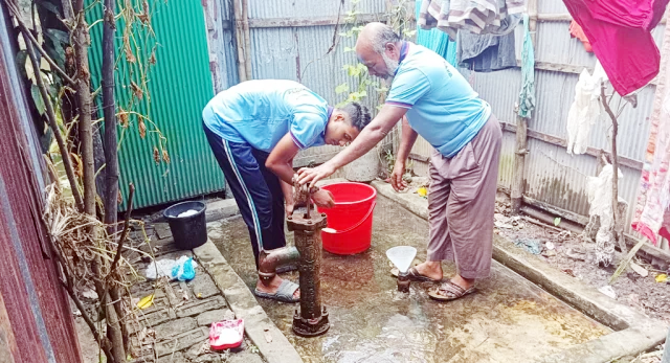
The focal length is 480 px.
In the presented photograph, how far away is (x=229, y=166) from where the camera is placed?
3650 millimetres

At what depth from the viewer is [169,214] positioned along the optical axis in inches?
178

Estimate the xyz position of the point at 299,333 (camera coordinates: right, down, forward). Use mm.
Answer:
(-247, 1071, 3414)

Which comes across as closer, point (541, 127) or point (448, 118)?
point (448, 118)

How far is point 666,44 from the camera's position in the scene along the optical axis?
2418 millimetres

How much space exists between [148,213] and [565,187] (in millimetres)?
4623

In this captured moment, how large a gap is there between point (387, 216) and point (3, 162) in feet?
14.9

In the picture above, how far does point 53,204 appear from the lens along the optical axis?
1.79m

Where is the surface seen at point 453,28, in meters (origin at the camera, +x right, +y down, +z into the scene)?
(1.11, -1.42, 4.51)

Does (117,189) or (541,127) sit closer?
(117,189)

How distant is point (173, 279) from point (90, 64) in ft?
7.54

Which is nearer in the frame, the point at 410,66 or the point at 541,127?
the point at 410,66

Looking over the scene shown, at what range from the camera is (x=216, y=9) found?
17.8 feet

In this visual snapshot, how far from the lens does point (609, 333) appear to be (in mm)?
3334

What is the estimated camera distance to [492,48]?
5.06 meters

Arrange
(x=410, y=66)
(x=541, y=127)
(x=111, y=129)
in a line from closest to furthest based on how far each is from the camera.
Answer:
(x=111, y=129)
(x=410, y=66)
(x=541, y=127)

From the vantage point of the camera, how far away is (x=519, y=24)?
5.13 metres

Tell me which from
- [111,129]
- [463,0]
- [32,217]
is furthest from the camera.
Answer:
[463,0]

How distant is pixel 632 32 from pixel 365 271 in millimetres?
2685

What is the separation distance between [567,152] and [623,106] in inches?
26.3

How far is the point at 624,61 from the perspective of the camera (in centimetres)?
301

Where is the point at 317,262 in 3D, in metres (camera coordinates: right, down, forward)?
(-0.11, 0.54, 3.22)

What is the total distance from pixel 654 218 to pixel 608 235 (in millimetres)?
2000
